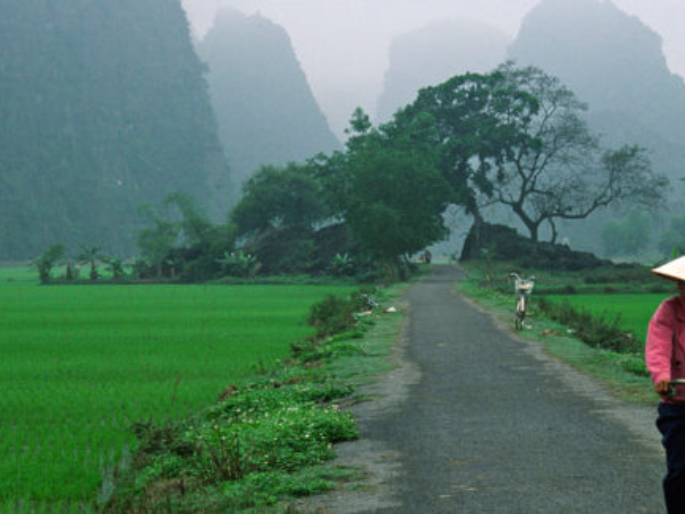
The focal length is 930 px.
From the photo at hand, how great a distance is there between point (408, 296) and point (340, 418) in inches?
1205

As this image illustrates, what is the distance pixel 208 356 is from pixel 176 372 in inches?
98.2

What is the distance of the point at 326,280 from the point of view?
63.9m

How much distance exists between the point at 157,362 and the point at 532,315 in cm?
1255

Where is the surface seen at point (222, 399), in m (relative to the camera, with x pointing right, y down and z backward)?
(-1.59, 1.88, -12.37)

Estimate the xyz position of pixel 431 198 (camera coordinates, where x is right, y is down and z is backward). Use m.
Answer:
(5.69, -3.75, -59.54)

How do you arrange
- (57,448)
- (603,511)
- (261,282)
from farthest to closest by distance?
1. (261,282)
2. (57,448)
3. (603,511)

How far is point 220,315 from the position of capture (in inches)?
1245

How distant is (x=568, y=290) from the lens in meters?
44.4

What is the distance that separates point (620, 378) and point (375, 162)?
43773mm

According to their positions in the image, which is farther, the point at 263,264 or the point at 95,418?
the point at 263,264

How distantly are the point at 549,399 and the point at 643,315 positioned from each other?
18154 mm

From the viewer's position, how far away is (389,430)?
931 centimetres

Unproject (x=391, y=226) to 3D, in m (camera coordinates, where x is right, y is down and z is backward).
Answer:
(2.83, -1.73, -53.50)

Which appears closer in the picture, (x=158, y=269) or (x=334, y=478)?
(x=334, y=478)

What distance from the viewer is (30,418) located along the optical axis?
37.1 feet

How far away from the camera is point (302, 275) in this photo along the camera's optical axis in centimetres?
6855

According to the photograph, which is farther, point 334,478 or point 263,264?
point 263,264

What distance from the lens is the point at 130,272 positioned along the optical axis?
79132 mm

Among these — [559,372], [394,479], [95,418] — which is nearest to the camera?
[394,479]

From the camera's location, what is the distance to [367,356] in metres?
16.6

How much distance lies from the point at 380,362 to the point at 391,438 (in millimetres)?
6727

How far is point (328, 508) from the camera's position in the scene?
6.31 metres
